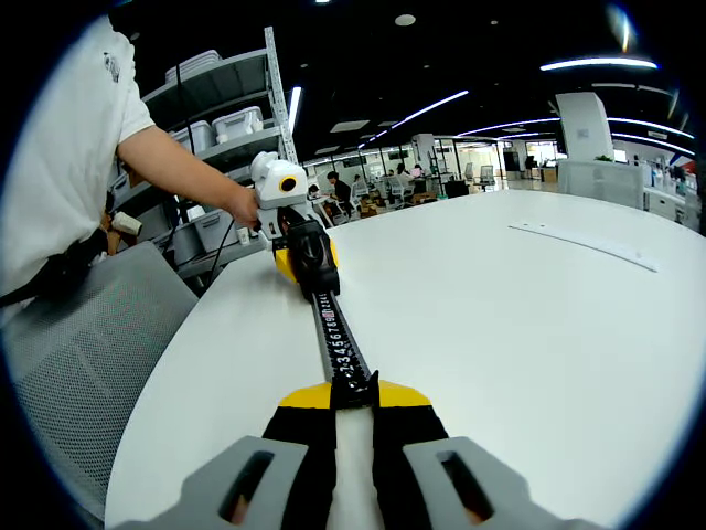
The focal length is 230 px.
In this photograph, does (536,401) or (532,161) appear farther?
(532,161)

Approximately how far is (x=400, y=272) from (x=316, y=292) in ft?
0.345

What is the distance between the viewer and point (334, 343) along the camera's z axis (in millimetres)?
156

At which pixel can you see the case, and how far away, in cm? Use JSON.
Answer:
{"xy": [310, 254], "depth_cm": 24.4}

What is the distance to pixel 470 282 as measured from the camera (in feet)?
0.714

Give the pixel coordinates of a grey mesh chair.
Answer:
[83,343]

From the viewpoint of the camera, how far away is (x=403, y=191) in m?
4.956

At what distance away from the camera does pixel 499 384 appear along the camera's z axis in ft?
0.339

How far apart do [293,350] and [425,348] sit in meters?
0.104

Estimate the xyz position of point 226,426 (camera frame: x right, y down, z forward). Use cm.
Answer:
(-8.4, 9.9, 11.0)

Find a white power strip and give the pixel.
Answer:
(584, 241)

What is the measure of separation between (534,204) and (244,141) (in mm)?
1195

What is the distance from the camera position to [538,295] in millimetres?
162

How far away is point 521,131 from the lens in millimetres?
4279

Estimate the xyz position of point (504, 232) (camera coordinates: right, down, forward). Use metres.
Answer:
(0.247, -0.069, 0.333)

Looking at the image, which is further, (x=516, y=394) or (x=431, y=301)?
(x=431, y=301)

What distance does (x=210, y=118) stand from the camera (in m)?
1.254

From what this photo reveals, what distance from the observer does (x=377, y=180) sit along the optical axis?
210.86 inches

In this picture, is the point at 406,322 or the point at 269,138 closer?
the point at 406,322

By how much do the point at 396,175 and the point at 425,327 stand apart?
18.355 feet
